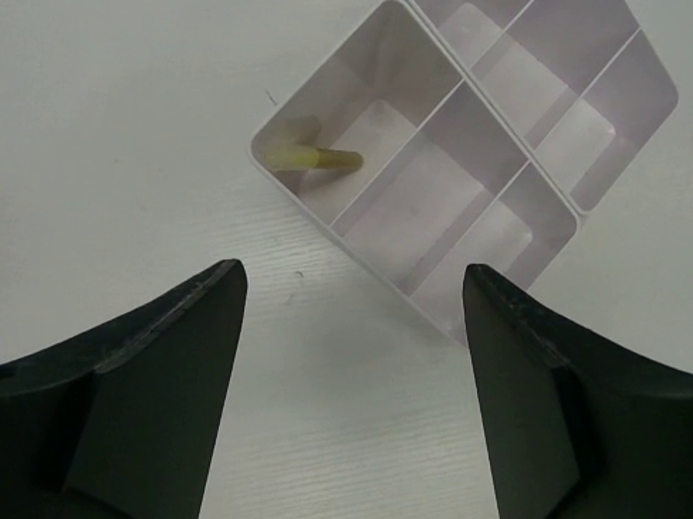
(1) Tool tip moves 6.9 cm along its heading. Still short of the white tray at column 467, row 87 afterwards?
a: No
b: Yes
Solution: b
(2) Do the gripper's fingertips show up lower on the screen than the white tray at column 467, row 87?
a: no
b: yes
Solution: b
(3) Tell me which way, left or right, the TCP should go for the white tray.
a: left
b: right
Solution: b
